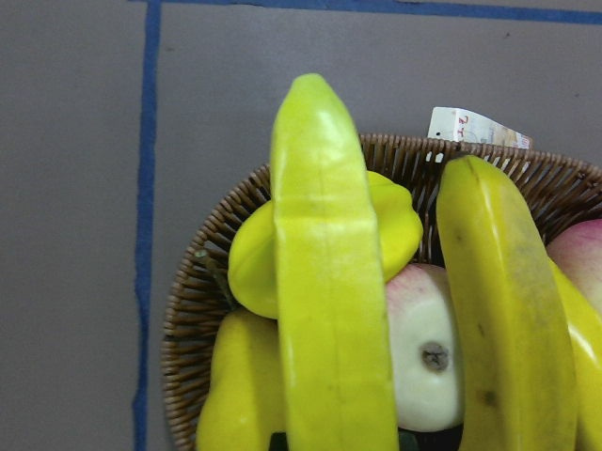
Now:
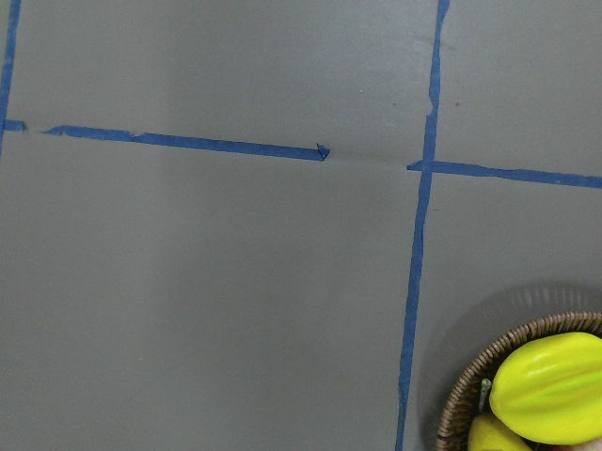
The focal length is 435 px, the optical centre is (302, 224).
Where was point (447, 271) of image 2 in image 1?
[191, 127]
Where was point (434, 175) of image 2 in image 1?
[163, 7]
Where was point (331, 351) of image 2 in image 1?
[32, 256]
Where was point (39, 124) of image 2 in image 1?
out of view
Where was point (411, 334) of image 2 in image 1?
[148, 218]
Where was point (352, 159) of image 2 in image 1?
out of view
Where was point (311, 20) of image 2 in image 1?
out of view
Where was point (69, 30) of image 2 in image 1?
out of view
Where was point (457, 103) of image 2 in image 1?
out of view
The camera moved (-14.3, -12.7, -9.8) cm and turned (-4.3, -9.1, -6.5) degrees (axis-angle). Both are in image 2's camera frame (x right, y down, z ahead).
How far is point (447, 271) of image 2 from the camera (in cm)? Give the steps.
Same point in image 1: (191, 127)
Lens distortion: small
Without the rotation = (191, 127) rotated by (4.3, 9.1, 6.5) degrees = (274, 87)
Disparity in y = 87 - 271 = -184 px
Pixels from centre = 87 - 224 = -137 px
Depth = (focal length * move down - pixels from centre * move ahead) / disparity = (435 * (-12.7) - (-137) * (-9.8)) / (-184) = (-5524.5 - 1342.6) / (-184) = -6867.1 / (-184) = 37.3 cm
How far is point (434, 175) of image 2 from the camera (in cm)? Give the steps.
Same point in image 1: (163, 7)
Lens distortion: small
Without the rotation = (163, 7) rotated by (4.3, 9.1, 6.5) degrees = (259, -38)
Disparity in y = -38 - 175 = -213 px
Pixels from centre = -38 - 224 = -262 px
Depth = (focal length * move down - pixels from centre * move ahead) / disparity = (435 * (-12.7) - (-262) * (-9.8)) / (-213) = (-5524.5 - 2567.6) / (-213) = -8092.1 / (-213) = 38.0 cm
